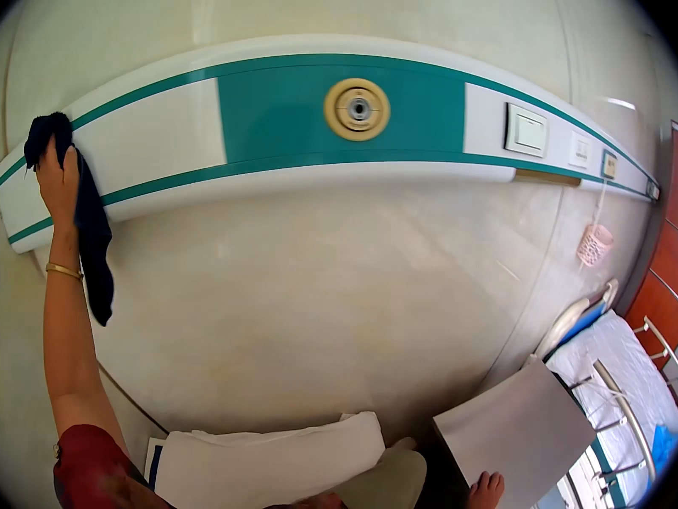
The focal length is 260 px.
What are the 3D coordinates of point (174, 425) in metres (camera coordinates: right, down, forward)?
(-0.481, 0.513, 0.534)

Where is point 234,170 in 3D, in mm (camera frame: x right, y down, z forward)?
(-110, -89, 251)

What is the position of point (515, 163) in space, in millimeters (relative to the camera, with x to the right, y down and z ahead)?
(281, -142, 326)

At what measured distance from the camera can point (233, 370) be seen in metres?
0.481

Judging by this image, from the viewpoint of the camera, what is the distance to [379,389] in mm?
634

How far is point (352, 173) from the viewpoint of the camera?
1.049ft

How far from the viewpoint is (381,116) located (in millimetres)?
254

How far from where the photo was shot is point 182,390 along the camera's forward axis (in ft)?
1.572

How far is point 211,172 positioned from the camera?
24.6 centimetres

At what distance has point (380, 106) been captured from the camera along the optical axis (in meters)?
0.247

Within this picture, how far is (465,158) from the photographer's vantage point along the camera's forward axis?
0.311 metres

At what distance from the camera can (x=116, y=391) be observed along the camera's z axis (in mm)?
388
